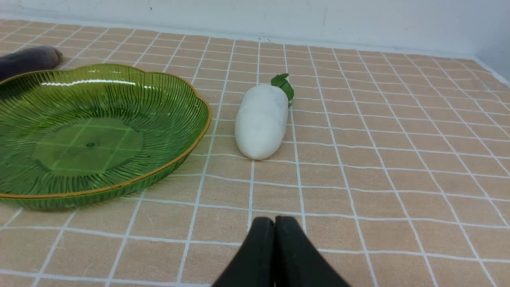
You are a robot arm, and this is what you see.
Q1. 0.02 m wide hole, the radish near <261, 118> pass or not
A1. No

